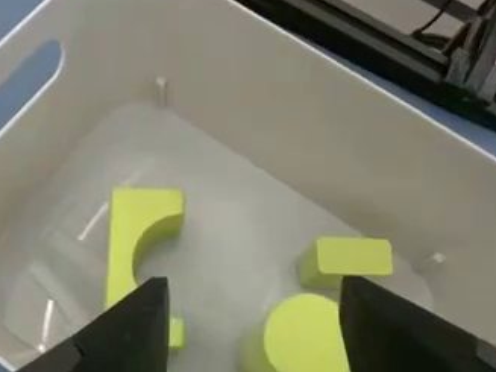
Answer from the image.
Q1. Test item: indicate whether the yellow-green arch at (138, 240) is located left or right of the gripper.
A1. left

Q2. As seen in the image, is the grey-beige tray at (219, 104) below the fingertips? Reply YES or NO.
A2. NO

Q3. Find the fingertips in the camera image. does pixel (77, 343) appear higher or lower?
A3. lower

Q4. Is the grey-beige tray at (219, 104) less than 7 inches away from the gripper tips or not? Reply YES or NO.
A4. YES

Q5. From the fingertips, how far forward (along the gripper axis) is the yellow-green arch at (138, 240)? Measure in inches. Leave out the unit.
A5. 2.8

